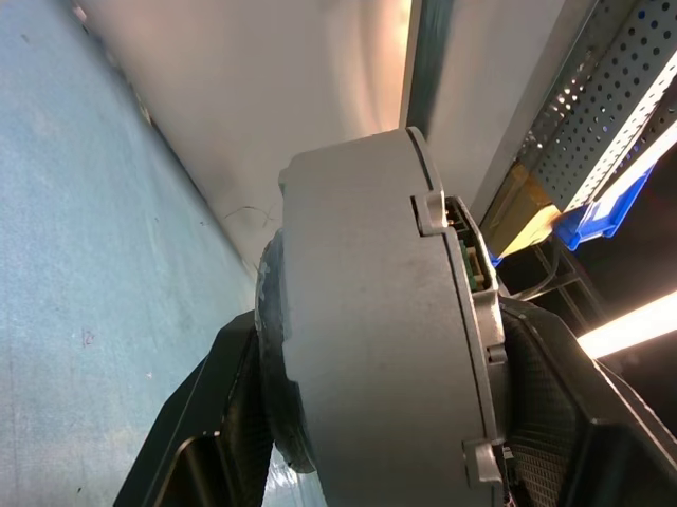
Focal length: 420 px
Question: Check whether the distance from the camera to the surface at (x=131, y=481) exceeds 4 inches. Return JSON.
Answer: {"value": false}

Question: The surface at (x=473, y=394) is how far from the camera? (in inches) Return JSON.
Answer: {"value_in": 2.6}

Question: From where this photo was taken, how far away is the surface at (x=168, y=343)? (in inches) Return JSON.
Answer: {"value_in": 11.2}

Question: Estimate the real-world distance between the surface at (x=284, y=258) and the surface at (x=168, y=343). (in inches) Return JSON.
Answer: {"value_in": 9.6}

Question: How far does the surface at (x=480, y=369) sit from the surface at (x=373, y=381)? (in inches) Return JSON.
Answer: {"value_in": 0.7}

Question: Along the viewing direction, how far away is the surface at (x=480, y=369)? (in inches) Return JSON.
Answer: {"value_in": 2.6}

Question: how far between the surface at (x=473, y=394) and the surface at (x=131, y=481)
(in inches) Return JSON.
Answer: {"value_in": 2.1}

